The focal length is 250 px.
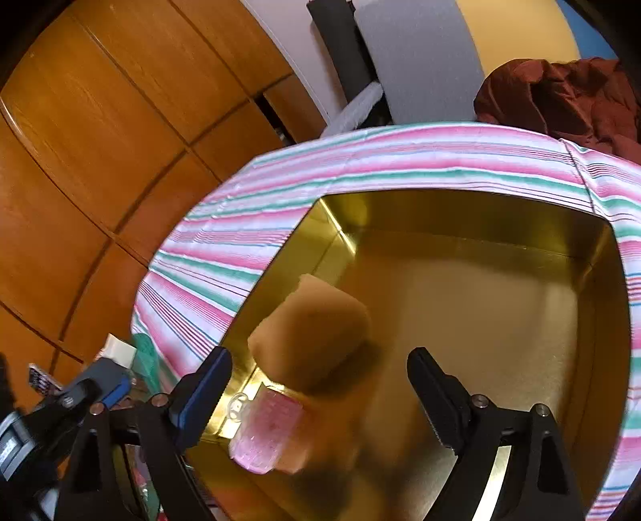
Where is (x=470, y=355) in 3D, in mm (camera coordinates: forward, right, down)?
(139, 104, 51)

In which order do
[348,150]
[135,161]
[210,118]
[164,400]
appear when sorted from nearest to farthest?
[164,400], [348,150], [135,161], [210,118]

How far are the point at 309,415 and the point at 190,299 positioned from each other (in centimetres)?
29.1

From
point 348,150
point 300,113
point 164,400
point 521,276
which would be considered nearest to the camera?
point 164,400

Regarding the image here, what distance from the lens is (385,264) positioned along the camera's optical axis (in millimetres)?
219

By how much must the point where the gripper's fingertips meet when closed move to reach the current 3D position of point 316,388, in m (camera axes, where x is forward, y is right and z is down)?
(0.055, -0.003, 0.050)

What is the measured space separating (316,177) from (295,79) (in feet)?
3.42

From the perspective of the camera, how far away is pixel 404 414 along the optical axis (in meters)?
0.14

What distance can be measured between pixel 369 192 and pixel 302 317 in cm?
12.6

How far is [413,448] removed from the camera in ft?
0.41

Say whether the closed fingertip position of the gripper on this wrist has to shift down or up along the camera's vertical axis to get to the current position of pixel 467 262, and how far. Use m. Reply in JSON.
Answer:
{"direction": "up", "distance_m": 0.051}

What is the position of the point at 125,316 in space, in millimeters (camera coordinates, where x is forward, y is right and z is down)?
(571, -581, 107)

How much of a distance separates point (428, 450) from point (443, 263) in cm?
14.5

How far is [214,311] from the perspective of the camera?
313mm

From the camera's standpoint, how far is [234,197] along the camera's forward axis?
52.4 cm

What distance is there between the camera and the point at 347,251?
25.3 cm

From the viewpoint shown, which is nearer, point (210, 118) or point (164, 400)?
point (164, 400)

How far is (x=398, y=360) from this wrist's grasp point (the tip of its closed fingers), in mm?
70

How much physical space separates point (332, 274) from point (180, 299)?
0.976 feet

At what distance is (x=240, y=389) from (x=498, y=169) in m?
0.36

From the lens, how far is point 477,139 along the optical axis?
243 millimetres

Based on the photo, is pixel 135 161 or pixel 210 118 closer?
pixel 135 161

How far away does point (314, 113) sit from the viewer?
3.598 feet

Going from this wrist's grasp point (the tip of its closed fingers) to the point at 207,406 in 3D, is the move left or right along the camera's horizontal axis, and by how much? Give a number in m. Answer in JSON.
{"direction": "left", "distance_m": 0.044}

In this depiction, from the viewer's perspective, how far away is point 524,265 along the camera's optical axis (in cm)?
14.5

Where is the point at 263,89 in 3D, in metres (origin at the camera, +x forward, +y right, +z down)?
(0.827, -0.246, -0.846)

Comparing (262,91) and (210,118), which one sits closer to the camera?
(210,118)
